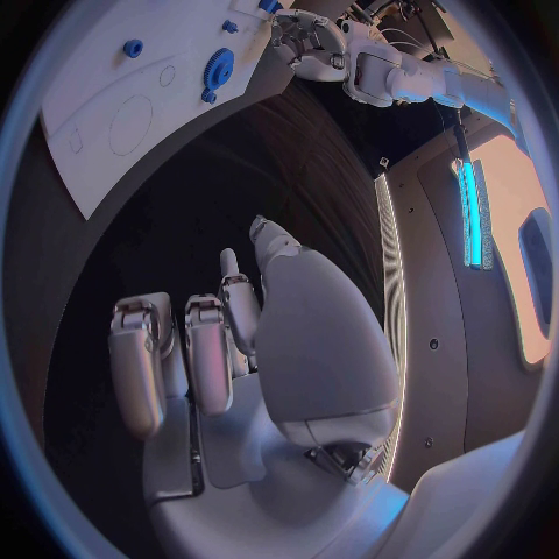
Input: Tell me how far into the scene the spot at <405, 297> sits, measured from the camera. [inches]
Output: 54.4 inches
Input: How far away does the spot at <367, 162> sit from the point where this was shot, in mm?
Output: 2209 millimetres
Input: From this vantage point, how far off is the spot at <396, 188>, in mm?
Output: 1883 millimetres
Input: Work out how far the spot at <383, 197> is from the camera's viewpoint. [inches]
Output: 82.6 inches
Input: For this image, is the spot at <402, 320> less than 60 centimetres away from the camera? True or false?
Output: false
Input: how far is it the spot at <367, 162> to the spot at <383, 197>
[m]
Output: 0.604 metres
